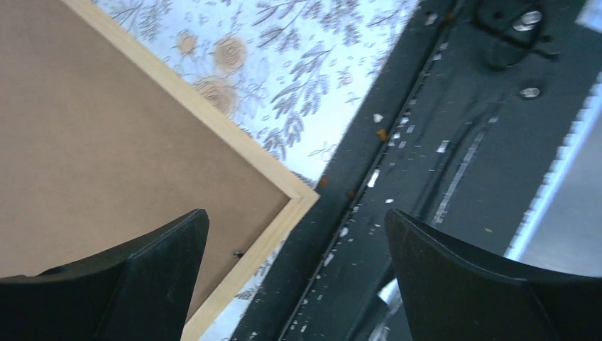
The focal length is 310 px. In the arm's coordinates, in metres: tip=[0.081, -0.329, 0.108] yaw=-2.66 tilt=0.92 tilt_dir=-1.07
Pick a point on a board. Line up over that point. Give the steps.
Board: at (124, 154)
Going straight down, the gripper lands at: (302, 204)
Gap right in the image: about -0.148 m
Gap up in the image: about 0.039 m
Image right, in the arm's axes = (cos(yaw), sin(yaw)) = (cos(-2.66), sin(-2.66)) = (-0.886, -0.463)
Image up, in the arm's axes = (-sin(yaw), cos(yaw)) = (0.463, -0.886)
Move = gap right * image right + gap up * image up = -0.148 * (-0.886, -0.463) + 0.039 * (0.463, -0.886) = (0.149, 0.034) m
Goal = tip + move = (0.081, -0.329) + (0.149, 0.034) = (0.230, -0.295) m
Length of the move = sqrt(0.149^2 + 0.034^2) = 0.153 m
Lined up before the move (within 0.02 m)? 0.153 >= 0.02, so no
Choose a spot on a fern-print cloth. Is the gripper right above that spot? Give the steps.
Fern-print cloth: at (281, 60)
Going straight down, the gripper lands at: (302, 204)
Gap right in the image: about -0.018 m
Gap up in the image: about 0.117 m
Image right, in the arm's axes = (cos(yaw), sin(yaw)) = (cos(-2.66), sin(-2.66)) = (-0.886, -0.463)
Image up, in the arm's axes = (-sin(yaw), cos(yaw)) = (0.463, -0.886)
Move = gap right * image right + gap up * image up = -0.018 * (-0.886, -0.463) + 0.117 * (0.463, -0.886) = (0.070, -0.095) m
Goal = tip + move = (0.081, -0.329) + (0.070, -0.095) = (0.151, -0.424) m
Length of the move = sqrt(0.070^2 + (-0.095)^2) = 0.118 m
Lined up (within 0.02 m)? 0.118 >= 0.02, so no
